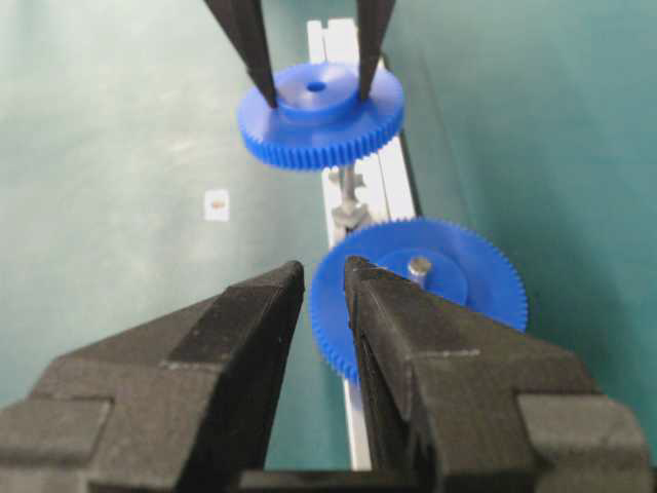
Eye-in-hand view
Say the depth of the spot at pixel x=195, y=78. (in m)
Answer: About 0.603 metres.
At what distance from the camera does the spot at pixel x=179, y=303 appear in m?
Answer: About 0.447 metres.
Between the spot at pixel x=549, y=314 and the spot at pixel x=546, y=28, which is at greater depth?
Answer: The spot at pixel x=546, y=28.
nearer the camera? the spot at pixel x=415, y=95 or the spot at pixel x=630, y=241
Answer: The spot at pixel x=630, y=241.
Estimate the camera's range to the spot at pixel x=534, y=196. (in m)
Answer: About 0.493 metres.
